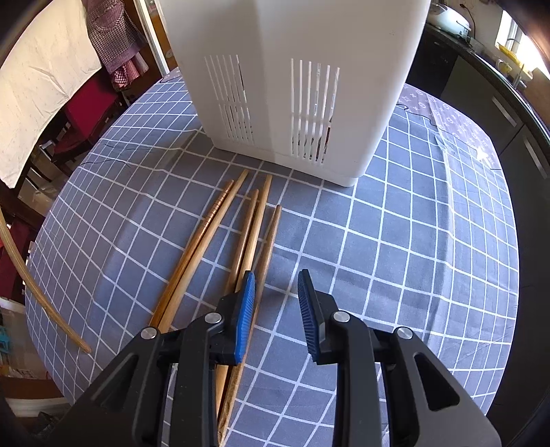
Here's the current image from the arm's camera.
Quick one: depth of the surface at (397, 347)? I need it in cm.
5.9 cm
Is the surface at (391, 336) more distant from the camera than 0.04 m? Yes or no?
yes
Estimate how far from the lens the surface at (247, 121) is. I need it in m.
0.131 m
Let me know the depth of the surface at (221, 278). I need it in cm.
13.6 cm
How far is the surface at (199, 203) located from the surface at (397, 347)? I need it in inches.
6.2 in
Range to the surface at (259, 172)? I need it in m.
0.168 m
